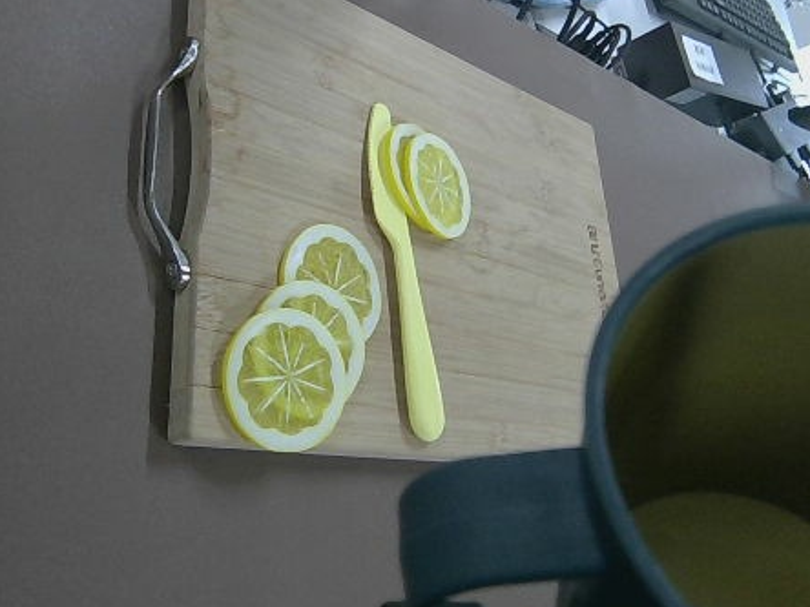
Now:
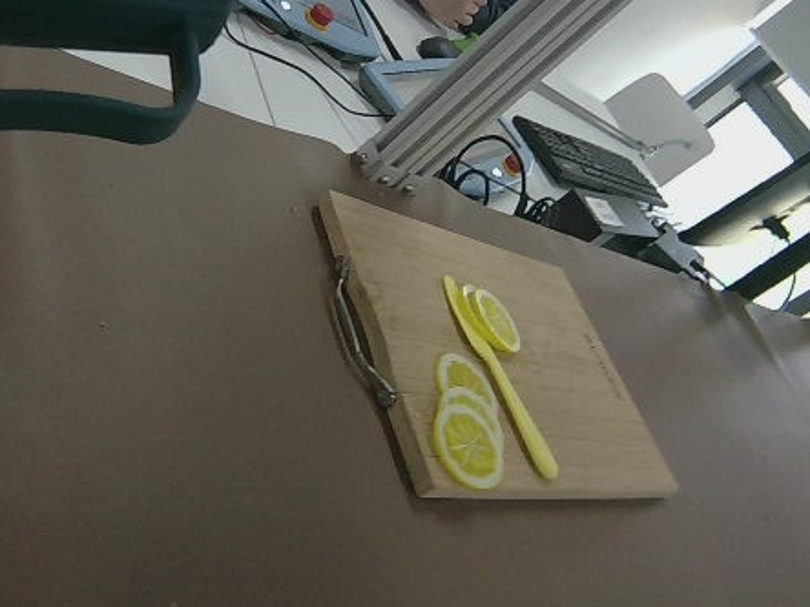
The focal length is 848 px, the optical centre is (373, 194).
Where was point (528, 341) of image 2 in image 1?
[486, 223]
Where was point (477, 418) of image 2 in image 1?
[322, 336]
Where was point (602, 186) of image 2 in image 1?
[718, 29]
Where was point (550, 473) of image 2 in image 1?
[427, 430]
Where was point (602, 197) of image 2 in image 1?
[710, 43]
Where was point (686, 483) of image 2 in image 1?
hidden
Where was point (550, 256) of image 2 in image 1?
[585, 104]
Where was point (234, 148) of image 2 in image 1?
out of view
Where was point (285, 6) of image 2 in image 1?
out of view
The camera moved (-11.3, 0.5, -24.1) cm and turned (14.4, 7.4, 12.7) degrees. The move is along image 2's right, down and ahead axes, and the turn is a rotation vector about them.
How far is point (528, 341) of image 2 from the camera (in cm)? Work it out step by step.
Same point in image 1: (486, 223)
Lens distortion: small
With the camera's turn undone = (486, 223) rotated by (-14.4, -7.4, -12.7) degrees = (406, 426)
Disparity in x = 406 - 528 = -122 px
Pixels from centre = 406 - 373 = 33 px
Depth = (focal length * move right - pixels from centre * move ahead) / disparity = (848 * (-11.3) - 33 * (-24.1)) / (-122) = (-9582.4 - (-795.3)) / (-122) = -8787.1 / (-122) = 72.0 cm
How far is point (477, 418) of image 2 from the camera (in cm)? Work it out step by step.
Same point in image 1: (322, 336)
Lens distortion: small
With the camera's turn undone = (322, 336) rotated by (-14.4, -7.4, -12.7) degrees = (263, 594)
Disparity in x = 263 - 477 = -214 px
Pixels from centre = 263 - 373 = -110 px
Depth = (focal length * move right - pixels from centre * move ahead) / disparity = (848 * (-11.3) - (-110) * (-24.1)) / (-214) = (-9582.4 - 2651) / (-214) = -12233.4 / (-214) = 57.2 cm
